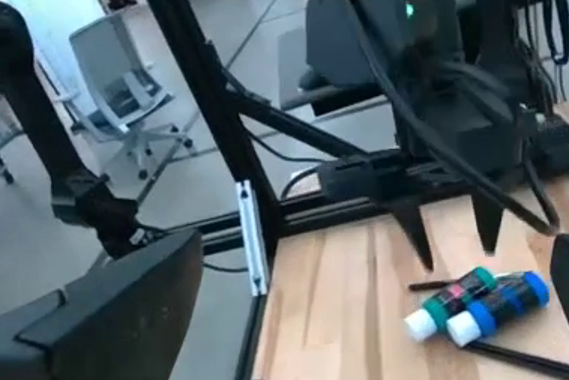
Prompt: What distance along the pointing axis separates the jaws from the white cap at [421, 326]?
[A] 6 inches [B] 12 inches
Response: B

Prompt: In the tool frame, what's the up/down move from the current aim to the white cap at [421, 326]?
[A] down: 10 inches [B] up: 10 inches
Response: A

Prompt: Tell me the sideways distance I'd have to cover to line up with the white cap at [421, 326].
[A] left: 3 inches [B] right: 3 inches
Response: B

